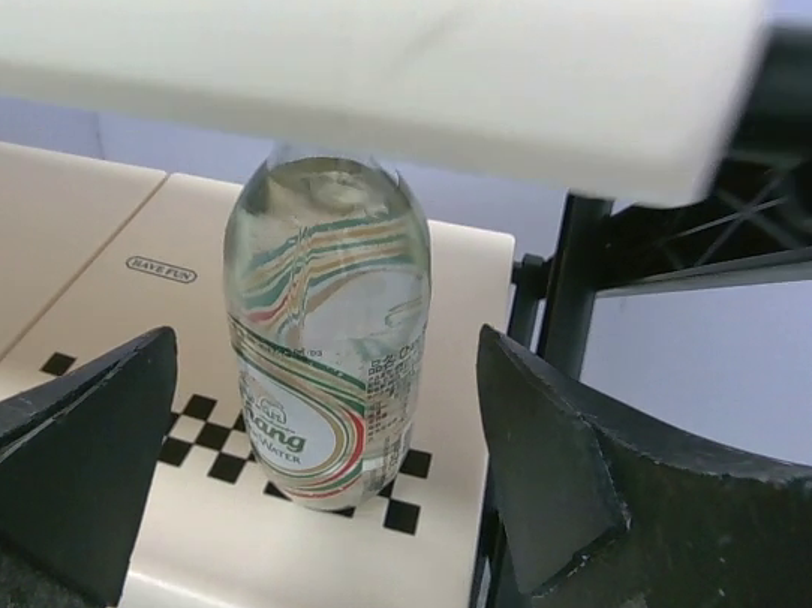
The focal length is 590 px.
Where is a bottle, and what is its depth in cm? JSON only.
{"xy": [327, 277], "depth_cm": 15.7}
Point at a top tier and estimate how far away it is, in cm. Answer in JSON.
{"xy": [574, 53], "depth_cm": 5.2}
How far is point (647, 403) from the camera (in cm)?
48.6
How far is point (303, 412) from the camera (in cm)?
18.1
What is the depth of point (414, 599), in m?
0.200
